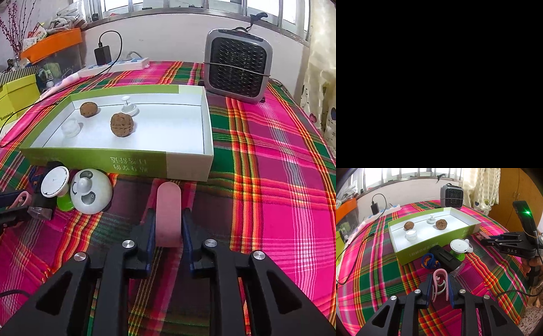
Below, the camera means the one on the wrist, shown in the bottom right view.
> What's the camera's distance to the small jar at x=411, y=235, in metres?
I'd say 0.172 m.
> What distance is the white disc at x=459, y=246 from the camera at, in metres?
The depth is 0.136 m.
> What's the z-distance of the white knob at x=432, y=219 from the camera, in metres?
It's roughly 0.226 m from the lens.
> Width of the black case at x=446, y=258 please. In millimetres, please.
It measures about 25 mm.
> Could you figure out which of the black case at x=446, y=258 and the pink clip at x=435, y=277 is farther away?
It would be the black case.
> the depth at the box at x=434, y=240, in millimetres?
It's 143 mm away.
